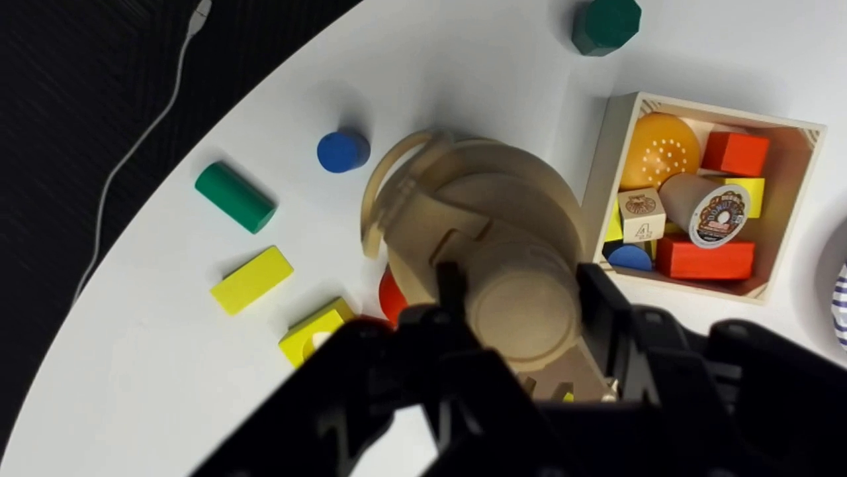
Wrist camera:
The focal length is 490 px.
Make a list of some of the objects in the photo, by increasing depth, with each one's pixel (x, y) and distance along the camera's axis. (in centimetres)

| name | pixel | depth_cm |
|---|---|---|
| green cylinder block | [601, 27] | 34.0 |
| coffee pod | [712, 213] | 34.0 |
| wooden box | [795, 146] | 34.4 |
| wooden letter cube | [643, 216] | 36.1 |
| red block | [677, 257] | 36.1 |
| red block | [733, 153] | 36.3 |
| yellow rectangular block | [755, 187] | 36.4 |
| yellow rectangular block | [615, 229] | 37.3 |
| green cylinder block | [219, 183] | 38.6 |
| yellow rectangular block | [256, 277] | 41.3 |

